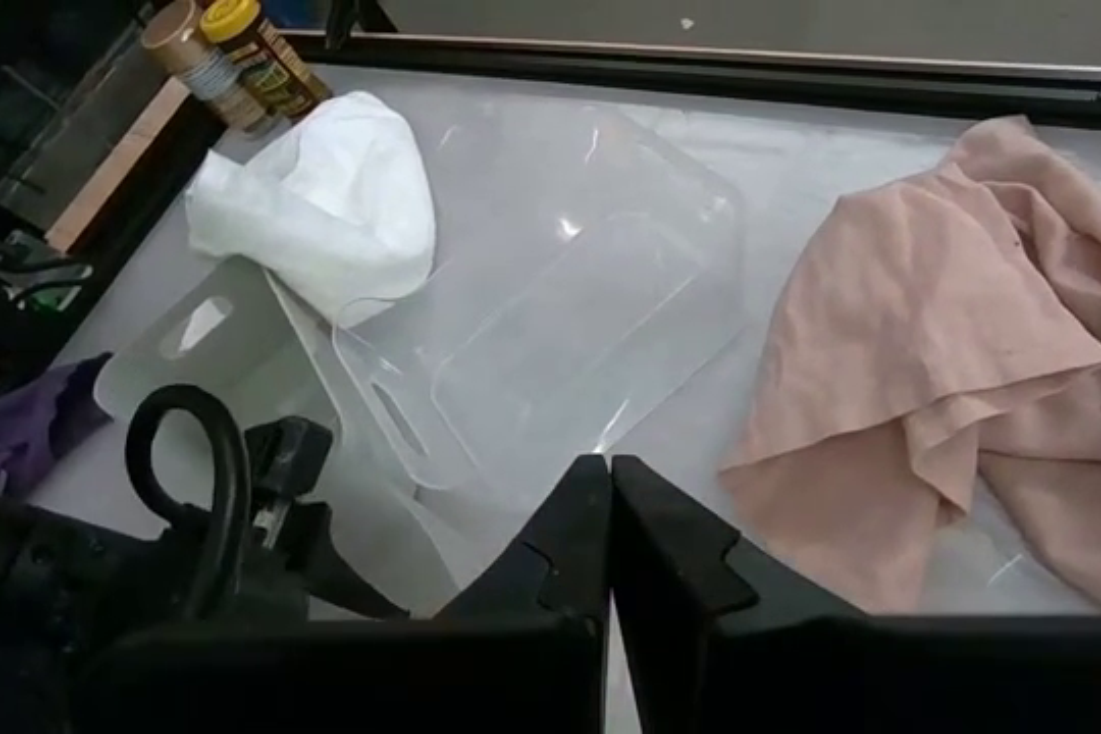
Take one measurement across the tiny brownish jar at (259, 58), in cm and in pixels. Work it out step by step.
True span ≈ 4.8 cm
Edge pixels: (241, 74), (283, 39)
Span in the image = sqrt((283 - 241)^2 + (74 - 39)^2) = 55 px
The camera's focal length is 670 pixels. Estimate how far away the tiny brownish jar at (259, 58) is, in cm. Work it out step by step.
Depth = focal length * true span / span in the image = 670 * 4.8 / 55 = 58.5 cm
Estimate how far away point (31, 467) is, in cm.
52.8
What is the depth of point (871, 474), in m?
0.271
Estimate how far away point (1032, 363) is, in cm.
23.5
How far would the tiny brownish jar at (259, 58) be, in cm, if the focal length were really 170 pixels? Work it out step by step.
Depth = focal length * true span / span in the image = 170 * 4.8 / 55 = 14.8 cm
